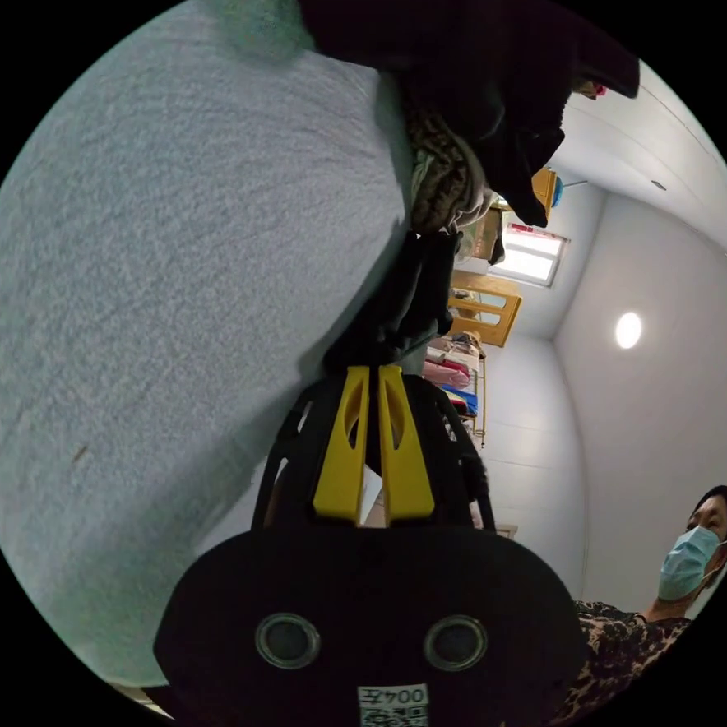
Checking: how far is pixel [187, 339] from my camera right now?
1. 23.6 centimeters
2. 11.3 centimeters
2
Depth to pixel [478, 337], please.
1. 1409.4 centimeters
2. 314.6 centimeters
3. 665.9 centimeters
2
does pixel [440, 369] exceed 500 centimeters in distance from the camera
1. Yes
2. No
2
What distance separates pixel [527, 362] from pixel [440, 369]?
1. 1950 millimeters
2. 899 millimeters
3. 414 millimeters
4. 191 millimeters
1
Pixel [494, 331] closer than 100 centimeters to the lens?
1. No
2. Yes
1
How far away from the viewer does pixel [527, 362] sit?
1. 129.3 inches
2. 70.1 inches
1
